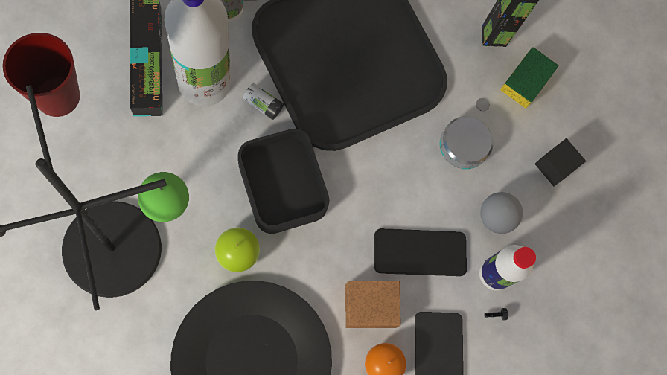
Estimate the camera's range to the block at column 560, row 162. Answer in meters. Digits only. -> 1.36
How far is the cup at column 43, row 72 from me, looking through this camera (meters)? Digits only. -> 1.01
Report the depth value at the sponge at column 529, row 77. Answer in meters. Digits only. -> 1.41
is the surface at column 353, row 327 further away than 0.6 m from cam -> Yes
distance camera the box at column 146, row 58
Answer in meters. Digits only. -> 1.35
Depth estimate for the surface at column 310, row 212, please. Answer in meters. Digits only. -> 1.35
